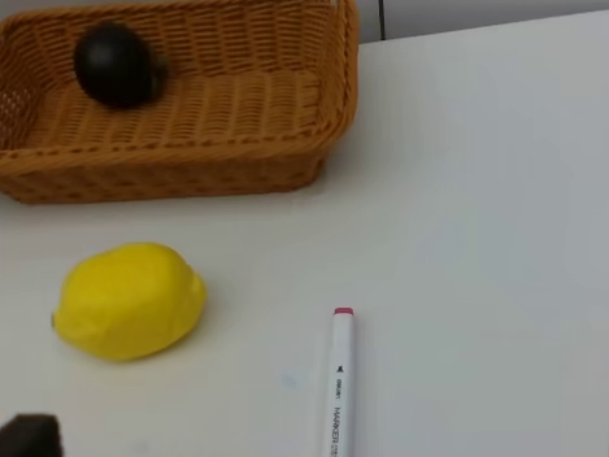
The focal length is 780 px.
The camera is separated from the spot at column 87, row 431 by 44.4 centimetres.
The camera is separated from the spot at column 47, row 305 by 51.7 centimetres.
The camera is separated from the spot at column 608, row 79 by 60.0 centimetres.
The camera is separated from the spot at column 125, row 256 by 45.4 centimetres.
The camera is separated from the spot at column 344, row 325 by 45.6 centimetres.
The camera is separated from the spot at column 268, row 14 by 63.9 centimetres.
